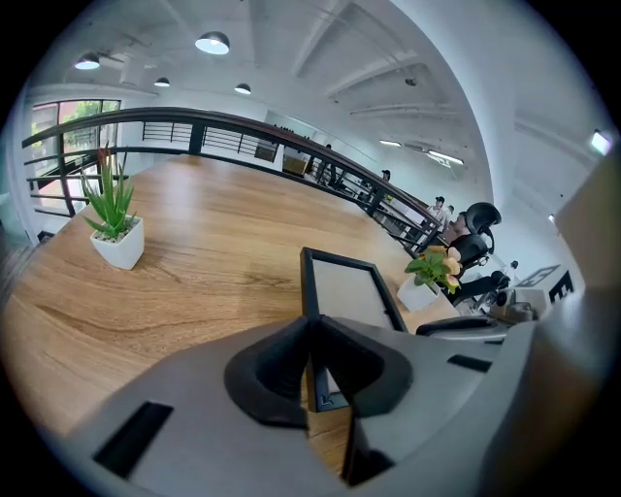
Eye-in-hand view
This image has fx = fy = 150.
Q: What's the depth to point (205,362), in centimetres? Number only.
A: 4.6
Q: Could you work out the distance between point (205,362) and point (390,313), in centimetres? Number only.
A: 16.4
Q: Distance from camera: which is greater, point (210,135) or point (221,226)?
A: point (210,135)
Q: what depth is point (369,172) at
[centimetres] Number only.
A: 88.8
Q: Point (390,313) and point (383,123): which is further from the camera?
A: point (383,123)
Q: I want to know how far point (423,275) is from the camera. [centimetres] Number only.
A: 22.5
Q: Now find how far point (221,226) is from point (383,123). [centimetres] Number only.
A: 609.8
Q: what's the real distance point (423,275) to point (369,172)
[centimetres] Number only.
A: 88.5
